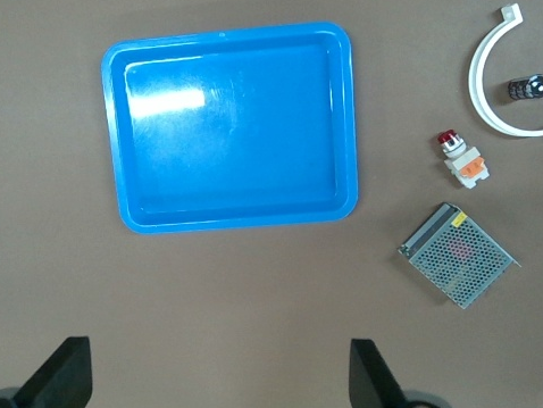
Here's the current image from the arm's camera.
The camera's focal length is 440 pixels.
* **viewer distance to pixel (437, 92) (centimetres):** 62.3
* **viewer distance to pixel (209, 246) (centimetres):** 65.5
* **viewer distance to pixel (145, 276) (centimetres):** 66.1
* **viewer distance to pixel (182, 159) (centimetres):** 62.9
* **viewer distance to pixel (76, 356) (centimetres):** 13.6
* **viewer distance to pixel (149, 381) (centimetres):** 69.2
